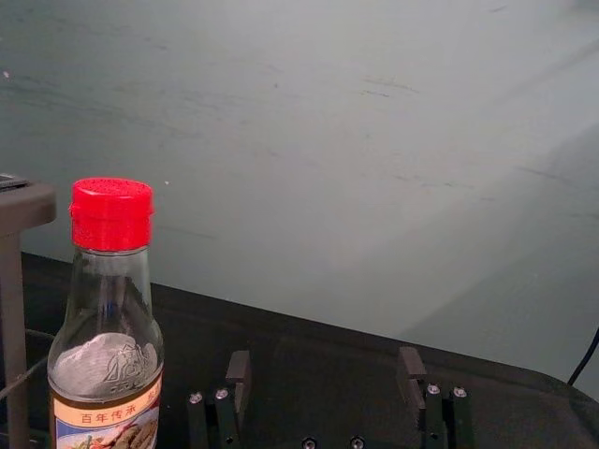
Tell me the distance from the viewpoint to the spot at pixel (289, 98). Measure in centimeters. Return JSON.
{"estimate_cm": 62.5}
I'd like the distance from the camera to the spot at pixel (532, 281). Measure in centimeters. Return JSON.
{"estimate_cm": 67.3}
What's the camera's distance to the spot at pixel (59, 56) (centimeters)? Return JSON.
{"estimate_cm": 66.0}
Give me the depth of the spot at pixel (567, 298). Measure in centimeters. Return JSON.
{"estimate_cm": 67.5}
